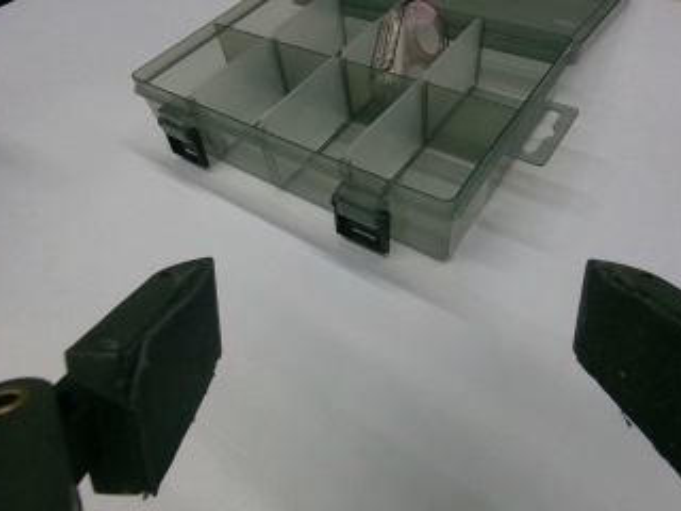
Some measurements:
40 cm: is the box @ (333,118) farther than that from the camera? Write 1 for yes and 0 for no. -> 0
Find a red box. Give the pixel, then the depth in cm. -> The camera can't see the red box from here.
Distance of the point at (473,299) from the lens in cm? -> 19.1 cm
